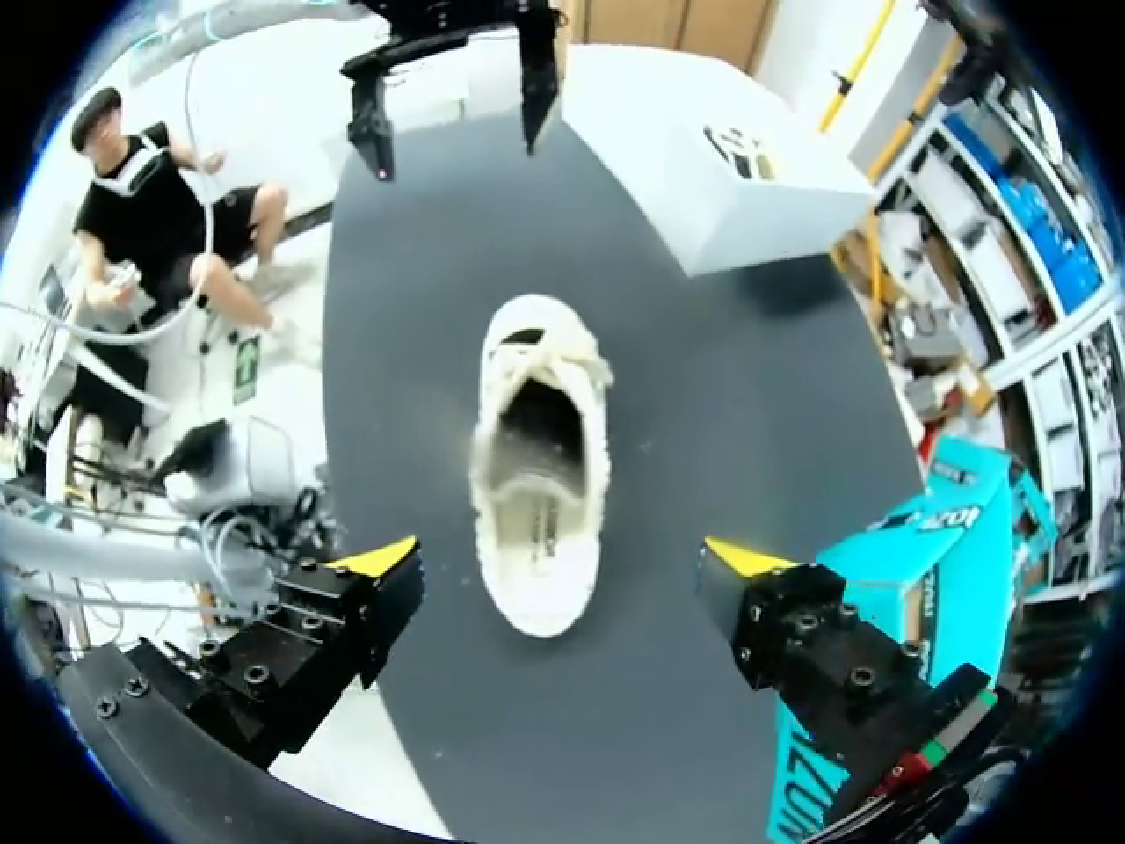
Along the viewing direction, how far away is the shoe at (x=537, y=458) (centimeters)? The shoe at (x=537, y=458) sits about 23.3 centimeters away.
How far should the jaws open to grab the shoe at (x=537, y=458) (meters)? About 0.083 meters, judging by the image.
